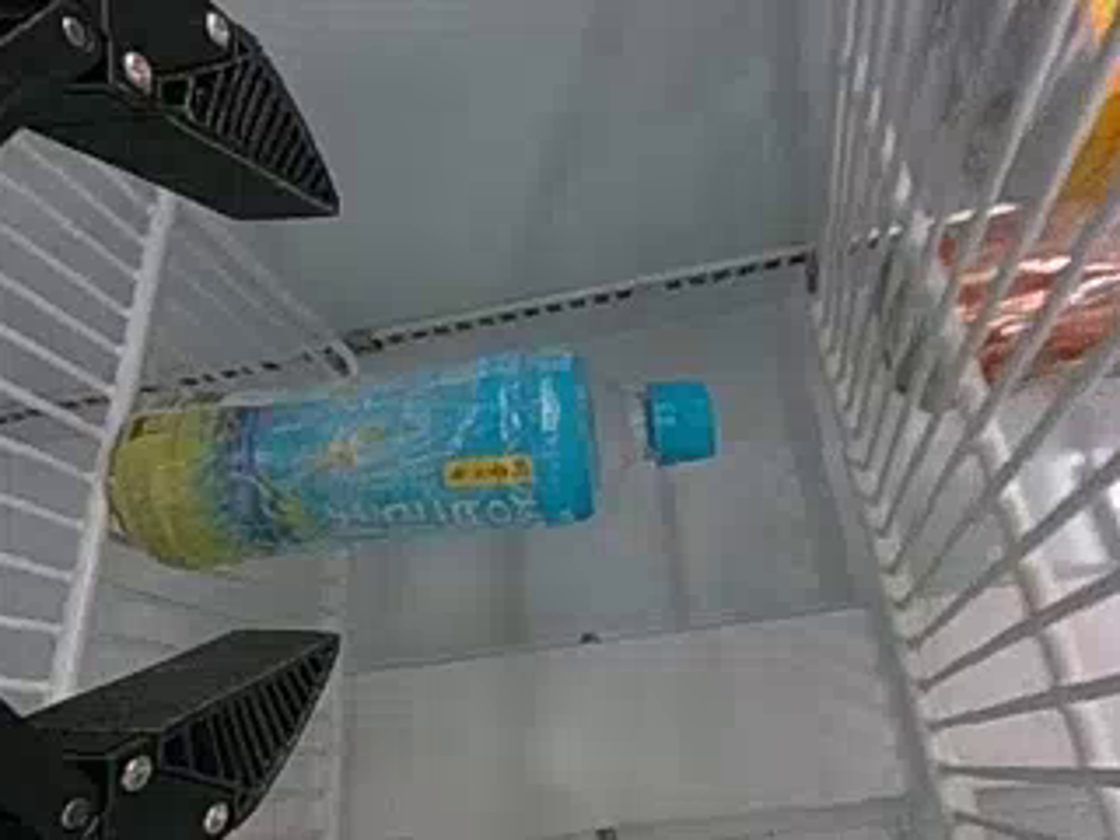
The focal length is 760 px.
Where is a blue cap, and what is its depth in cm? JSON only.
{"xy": [680, 407], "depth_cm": 26.2}
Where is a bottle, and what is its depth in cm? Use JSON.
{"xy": [477, 446], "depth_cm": 24.6}
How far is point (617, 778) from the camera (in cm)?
35.7
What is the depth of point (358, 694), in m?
0.393
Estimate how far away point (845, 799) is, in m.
0.336
